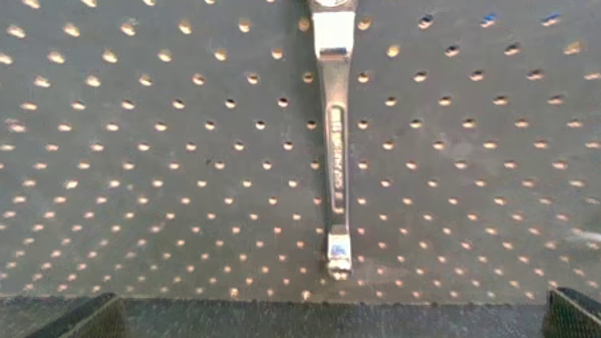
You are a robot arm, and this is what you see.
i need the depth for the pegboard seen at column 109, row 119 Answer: 22.6 centimeters from the camera.
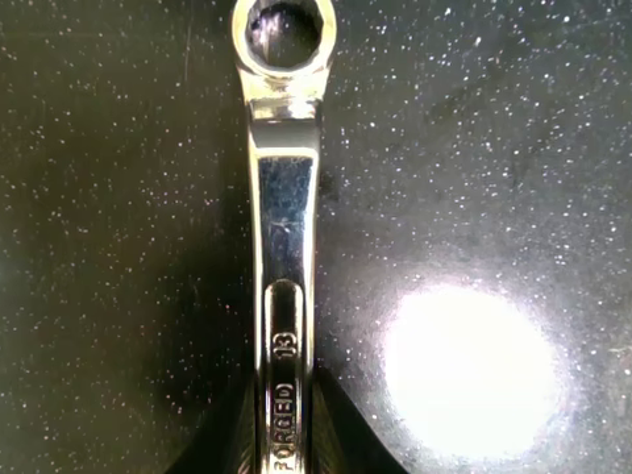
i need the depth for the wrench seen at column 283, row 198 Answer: 8.1 centimeters from the camera.
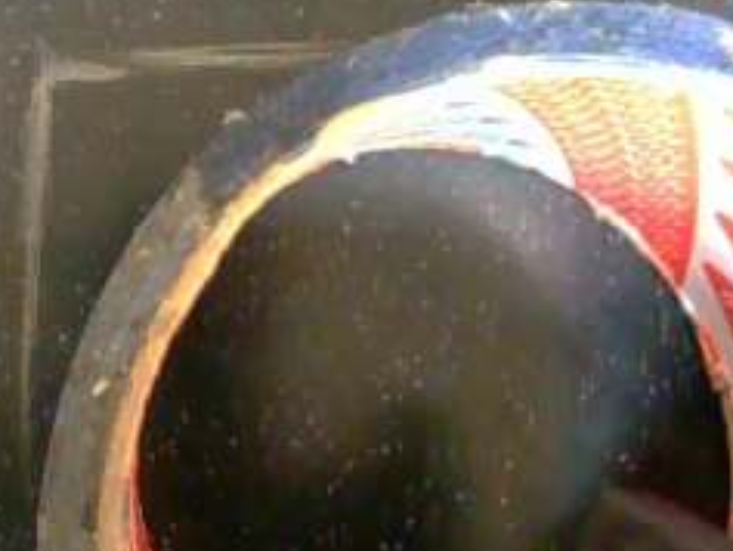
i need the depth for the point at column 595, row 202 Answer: 13.7 centimeters from the camera.
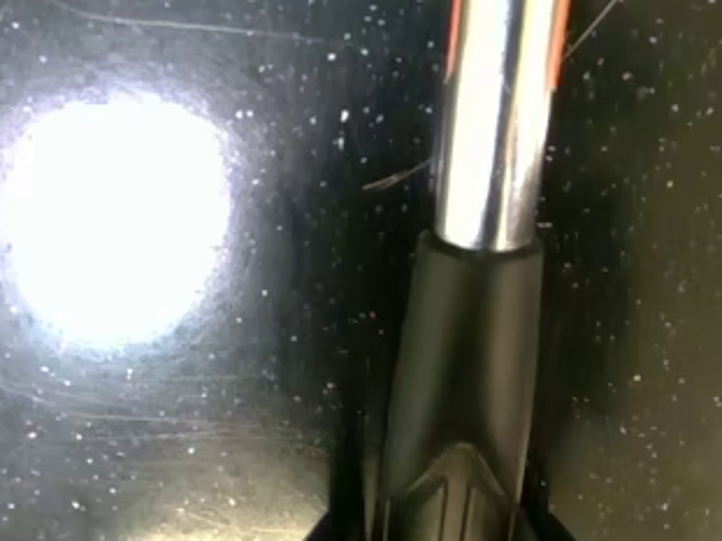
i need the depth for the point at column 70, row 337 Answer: 8.9 centimeters from the camera.
